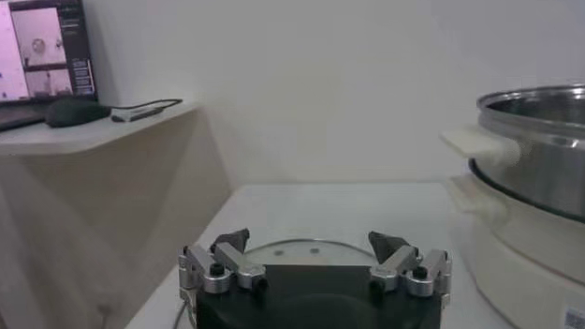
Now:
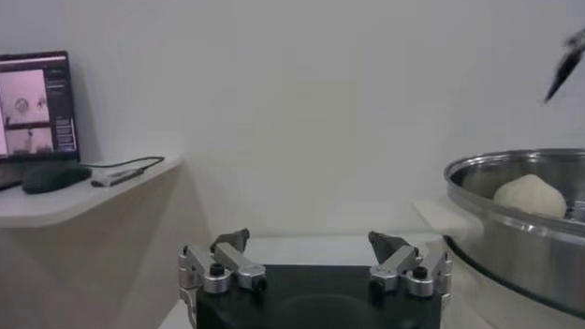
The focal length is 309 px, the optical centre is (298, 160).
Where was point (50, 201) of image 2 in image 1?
[73, 132]
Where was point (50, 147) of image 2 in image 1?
[69, 89]
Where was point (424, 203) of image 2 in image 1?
[454, 133]
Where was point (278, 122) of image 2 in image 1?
[297, 65]
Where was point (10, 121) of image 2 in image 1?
[29, 62]
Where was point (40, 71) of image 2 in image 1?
[54, 10]
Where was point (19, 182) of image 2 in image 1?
[41, 119]
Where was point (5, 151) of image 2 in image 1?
[26, 93]
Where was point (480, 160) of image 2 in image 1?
[517, 96]
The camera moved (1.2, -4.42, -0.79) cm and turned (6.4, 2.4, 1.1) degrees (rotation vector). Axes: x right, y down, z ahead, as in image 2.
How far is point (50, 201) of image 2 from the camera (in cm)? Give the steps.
Match in image 1: (73, 132)
Lens distortion: small
Corrected for the turn = (73, 132) rotated by (-6.4, -2.4, -1.1) degrees = (53, 171)
Parallax in y = 171 - 201 = -30 px
Pixels from centre = 171 - 160 = 11 px
Depth = (focal length × move down - pixels from centre × move ahead) / parallax = (309 × (-4.42) - 11 × (-0.79)) / (-30) = (-1365.78 - (-8.69)) / (-30) = -1357.09 / (-30) = 45.2 cm
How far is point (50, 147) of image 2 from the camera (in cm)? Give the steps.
Match in image 1: (69, 89)
Lens distortion: small
Corrected for the turn = (69, 89) rotated by (-6.4, -2.4, -1.1) degrees = (52, 127)
Parallax in y = 127 - 147 = -20 px
Pixels from centre = 127 - 160 = -33 px
Depth = (focal length × move down - pixels from centre × move ahead) / parallax = (309 × (-4.42) - (-33) × (-0.79)) / (-20) = (-1365.78 - 26.07) / (-20) = -1391.85 / (-20) = 69.6 cm
